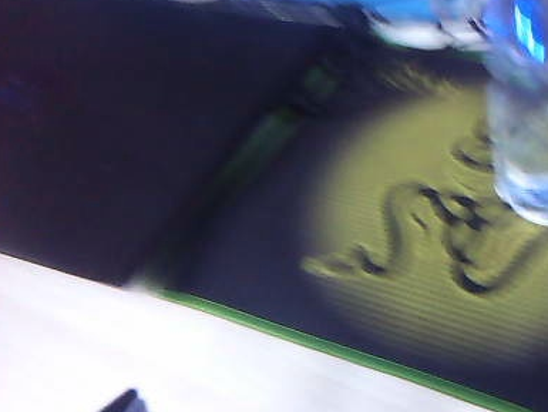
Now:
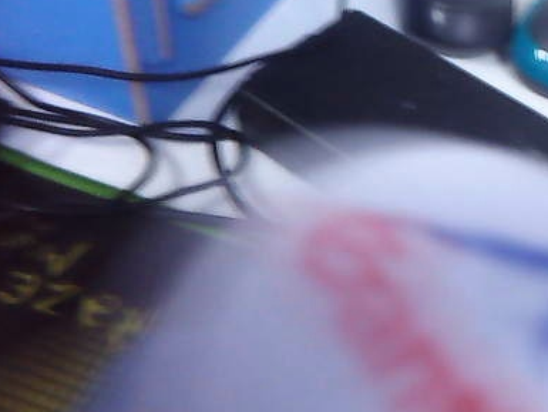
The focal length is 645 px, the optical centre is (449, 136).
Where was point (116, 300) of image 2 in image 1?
[447, 84]
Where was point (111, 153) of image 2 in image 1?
[431, 35]
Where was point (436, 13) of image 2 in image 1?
out of view
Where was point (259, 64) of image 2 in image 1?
out of view
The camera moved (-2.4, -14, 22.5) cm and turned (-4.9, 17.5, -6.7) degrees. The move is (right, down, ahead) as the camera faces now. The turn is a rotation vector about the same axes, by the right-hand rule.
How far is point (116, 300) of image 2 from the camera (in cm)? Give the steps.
Match in image 1: (447, 84)
Lens distortion: small
With the camera's turn undone = (447, 84) rotated by (4.9, -17.5, 6.7) degrees = (253, 12)
Shift in y = 12 − 300 = -288 px
Pixels from centre = 12 − 136 = -124 px
Depth = (focal length × move down − pixels from centre × move ahead) / shift = (645 × (-14) − (-124) × 22.5) / (-288) = (-9030 − (-2790)) / (-288) = -6240 / (-288) = 21.7 cm
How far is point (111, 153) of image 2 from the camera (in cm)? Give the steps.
Match in image 1: (431, 35)
Lens distortion: small
With the camera's turn undone = (431, 35) rotated by (4.9, -17.5, 6.7) degrees = (240, -44)
Shift in y = -44 − 153 = -197 px
Pixels from centre = -44 − 136 = -180 px
Depth = (focal length × move down − pixels from centre × move ahead) / shift = (645 × (-14) − (-180) × 22.5) / (-197) = (-9030 − (-4050)) / (-197) = -4980 / (-197) = 25.3 cm
